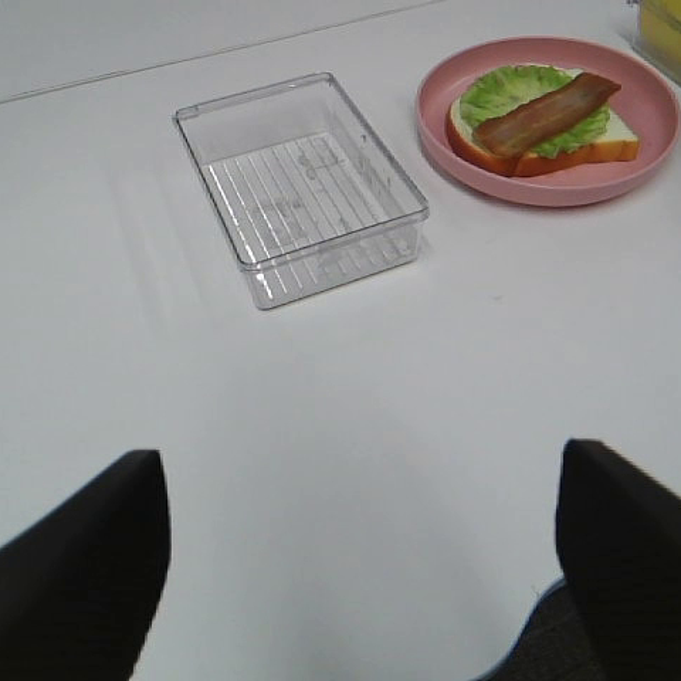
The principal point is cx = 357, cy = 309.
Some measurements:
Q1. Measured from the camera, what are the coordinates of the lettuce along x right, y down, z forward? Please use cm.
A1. (11.8, -18.1, 58.4)

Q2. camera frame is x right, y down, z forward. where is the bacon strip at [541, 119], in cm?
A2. (14.2, -14.7, 54.4)

